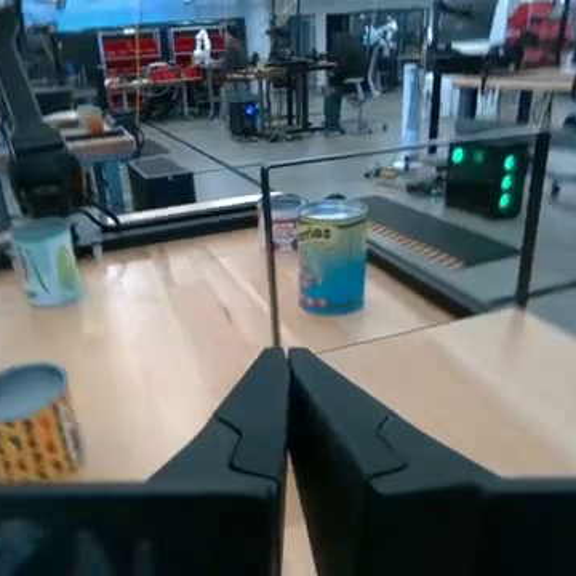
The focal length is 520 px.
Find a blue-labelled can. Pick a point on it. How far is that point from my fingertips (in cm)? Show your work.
Where the fingertips would meet: at (294, 372), depth: about 10.9 cm
Blue-labelled can: at (332, 218), depth: about 47.5 cm
Forward = object depth - fingertip depth = 47.5 - 10.9 = 36.6 cm
Right of the fingertips: about 7.0 cm
Down from the fingertips: about -7.9 cm
Distance = sqrt(forward^2 + right^2 + down^2) = sqrt(36.6^2 + 7.0^2 + (-7.9)^2) = 38.1 cm
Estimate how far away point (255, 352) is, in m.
0.455
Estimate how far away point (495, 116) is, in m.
3.604
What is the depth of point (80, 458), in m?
0.346
